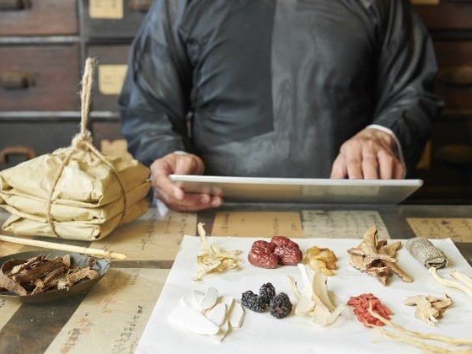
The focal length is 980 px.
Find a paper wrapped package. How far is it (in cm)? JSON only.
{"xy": [73, 189], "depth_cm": 97.9}
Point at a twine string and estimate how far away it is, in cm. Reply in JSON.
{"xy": [83, 147], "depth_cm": 101.5}
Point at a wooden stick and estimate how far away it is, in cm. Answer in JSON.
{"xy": [54, 245], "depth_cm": 96.7}
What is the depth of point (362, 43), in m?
1.324
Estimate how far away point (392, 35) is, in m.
1.344
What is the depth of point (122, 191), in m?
1.012
